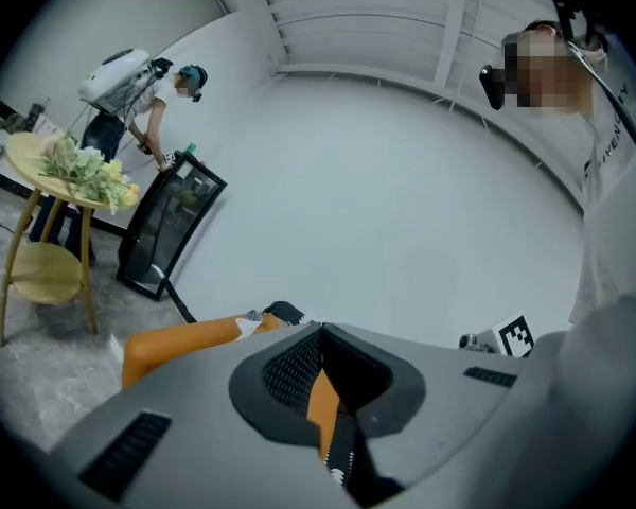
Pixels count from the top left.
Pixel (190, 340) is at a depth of 346 mm.
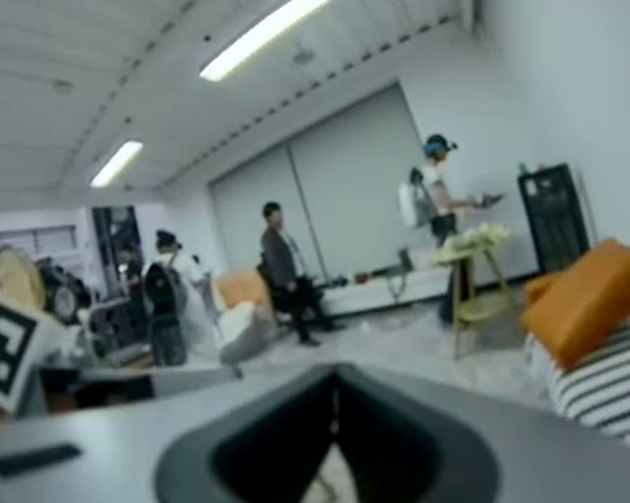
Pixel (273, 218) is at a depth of 2910 mm.
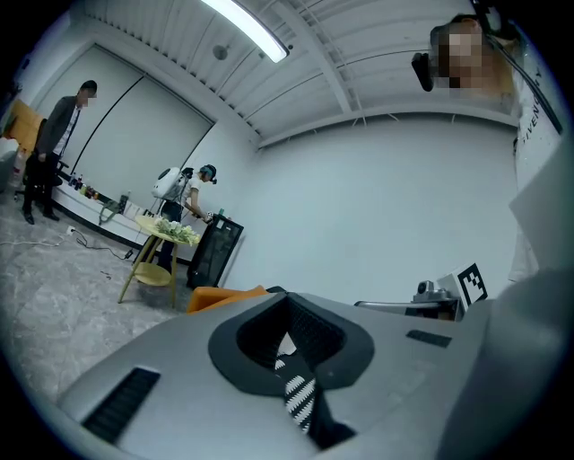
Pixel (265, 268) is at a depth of 1360 mm.
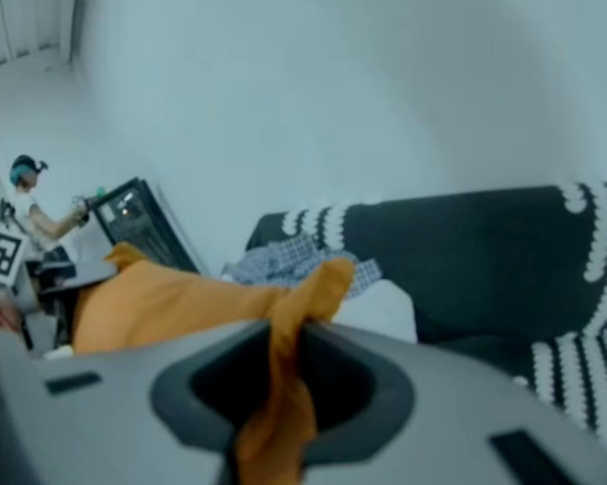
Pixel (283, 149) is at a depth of 480 mm.
